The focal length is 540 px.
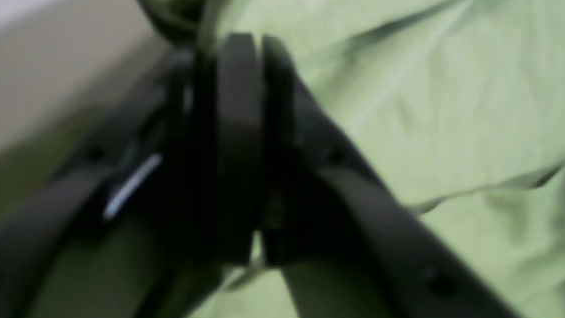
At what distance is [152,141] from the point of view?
3.57 inches

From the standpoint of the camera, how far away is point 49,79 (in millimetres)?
147

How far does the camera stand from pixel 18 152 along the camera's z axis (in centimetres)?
14.6

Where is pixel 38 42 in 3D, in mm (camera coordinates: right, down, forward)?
(-68, -32, 143)

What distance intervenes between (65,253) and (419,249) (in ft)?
0.147

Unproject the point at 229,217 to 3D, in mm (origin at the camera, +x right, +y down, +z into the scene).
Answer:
(-10, 10, 99)

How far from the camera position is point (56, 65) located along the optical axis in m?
0.147

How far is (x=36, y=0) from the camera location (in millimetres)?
140

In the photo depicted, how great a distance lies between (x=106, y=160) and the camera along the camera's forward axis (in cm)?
8.4

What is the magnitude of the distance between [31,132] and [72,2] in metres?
0.039

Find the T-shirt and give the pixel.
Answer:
(477, 8)

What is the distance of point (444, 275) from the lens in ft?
0.224

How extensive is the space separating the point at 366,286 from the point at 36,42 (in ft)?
0.382

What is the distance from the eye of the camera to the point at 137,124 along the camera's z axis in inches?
3.58
